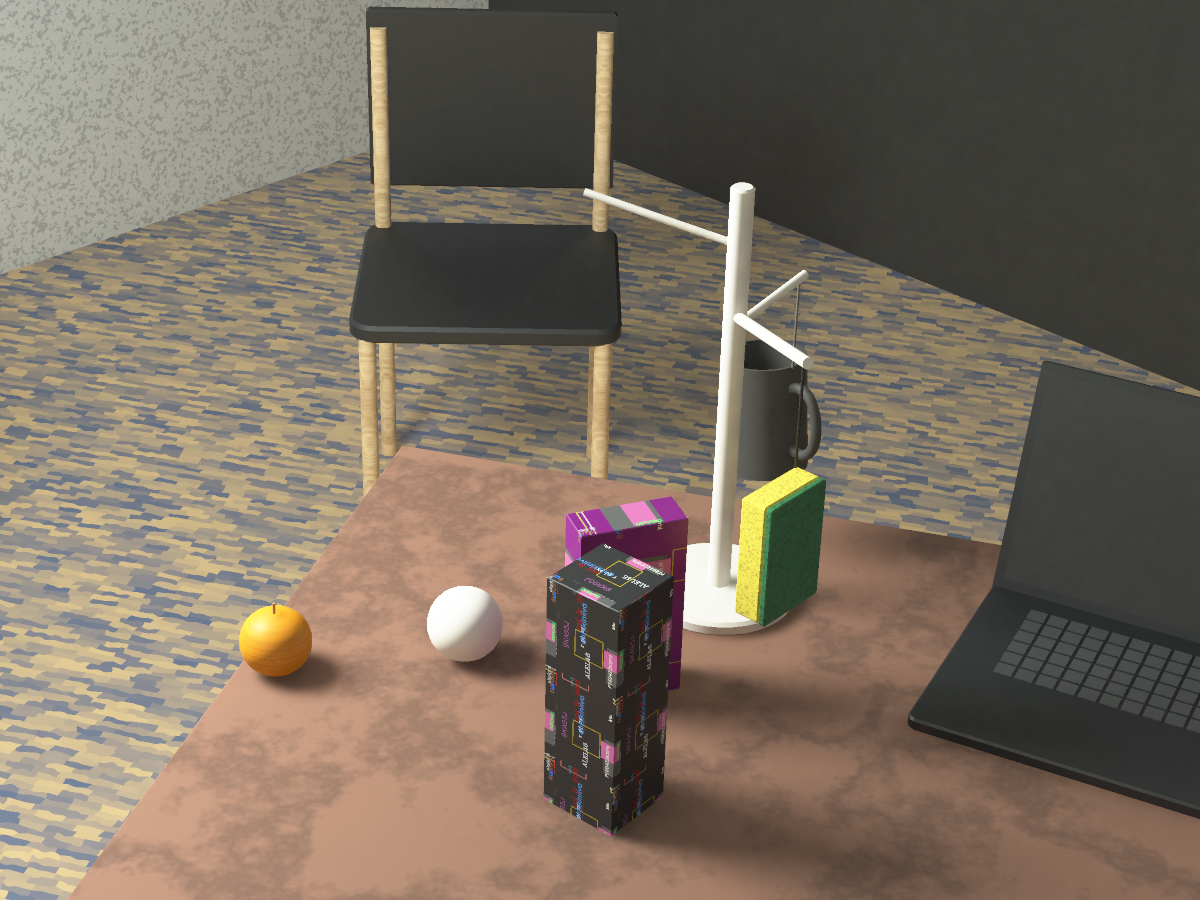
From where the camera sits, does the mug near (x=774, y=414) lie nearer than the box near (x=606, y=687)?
no
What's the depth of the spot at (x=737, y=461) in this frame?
1.98 metres
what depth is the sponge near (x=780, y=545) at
1.79 metres
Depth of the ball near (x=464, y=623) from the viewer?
1.91 metres
